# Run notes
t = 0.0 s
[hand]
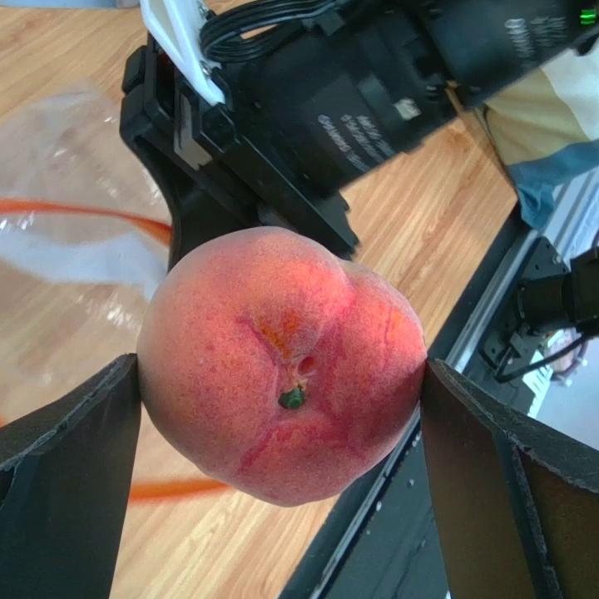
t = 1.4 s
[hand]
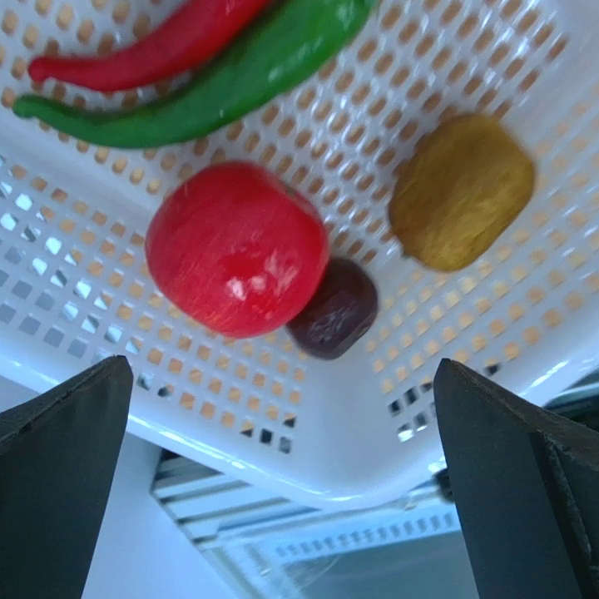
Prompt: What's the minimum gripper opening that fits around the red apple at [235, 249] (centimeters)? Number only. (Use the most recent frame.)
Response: 7.3

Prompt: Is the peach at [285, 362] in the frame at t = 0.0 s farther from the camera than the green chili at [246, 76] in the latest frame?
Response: No.

